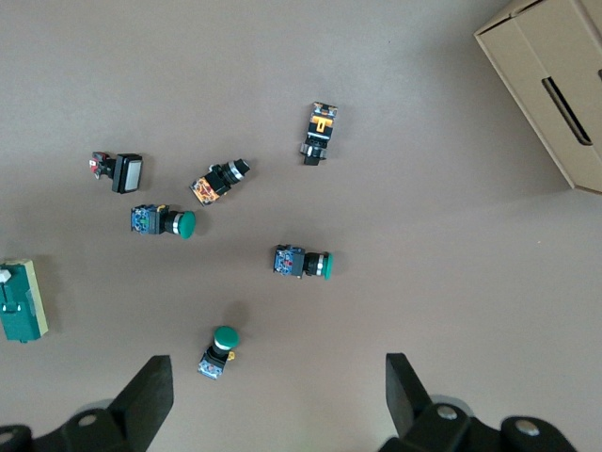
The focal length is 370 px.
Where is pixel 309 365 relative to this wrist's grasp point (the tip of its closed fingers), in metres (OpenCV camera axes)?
(0.021, 0.157, 0.407)

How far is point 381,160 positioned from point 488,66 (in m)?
0.169

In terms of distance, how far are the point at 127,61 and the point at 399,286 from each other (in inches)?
18.56

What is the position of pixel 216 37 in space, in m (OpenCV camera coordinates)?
(-0.106, -0.233, 0.443)

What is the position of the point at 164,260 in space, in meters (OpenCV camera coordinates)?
(-0.203, 0.048, 0.529)

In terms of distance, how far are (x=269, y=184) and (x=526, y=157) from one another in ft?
1.108

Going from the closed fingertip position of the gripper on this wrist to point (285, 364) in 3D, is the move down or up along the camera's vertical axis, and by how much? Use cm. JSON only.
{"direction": "down", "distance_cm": 15.6}

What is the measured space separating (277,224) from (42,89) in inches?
13.80

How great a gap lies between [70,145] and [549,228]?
662 mm

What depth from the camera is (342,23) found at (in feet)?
1.421

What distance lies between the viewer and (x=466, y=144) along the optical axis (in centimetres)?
46.7

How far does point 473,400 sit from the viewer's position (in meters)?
0.577

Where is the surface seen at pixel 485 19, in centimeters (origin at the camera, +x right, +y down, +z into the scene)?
(21.6, -24.6, 42.6)

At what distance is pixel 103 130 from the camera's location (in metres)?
0.480

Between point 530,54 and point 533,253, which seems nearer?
point 530,54

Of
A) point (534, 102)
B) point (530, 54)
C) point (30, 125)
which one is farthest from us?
point (30, 125)

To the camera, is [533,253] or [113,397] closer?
[533,253]

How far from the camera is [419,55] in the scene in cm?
44.0

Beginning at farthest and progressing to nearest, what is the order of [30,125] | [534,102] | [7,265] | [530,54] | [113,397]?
1. [113,397]
2. [7,265]
3. [30,125]
4. [534,102]
5. [530,54]

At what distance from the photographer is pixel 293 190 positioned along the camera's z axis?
0.493 meters

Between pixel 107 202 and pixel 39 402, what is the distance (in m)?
0.386

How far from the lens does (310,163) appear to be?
47.2 centimetres

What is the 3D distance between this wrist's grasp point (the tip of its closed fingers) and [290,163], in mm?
351

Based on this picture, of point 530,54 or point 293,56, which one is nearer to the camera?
point 530,54

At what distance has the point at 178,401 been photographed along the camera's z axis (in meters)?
0.600

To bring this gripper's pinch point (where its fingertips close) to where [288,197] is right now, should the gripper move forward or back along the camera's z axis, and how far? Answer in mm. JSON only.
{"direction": "forward", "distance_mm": 332}

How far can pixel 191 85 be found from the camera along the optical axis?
46.0 centimetres
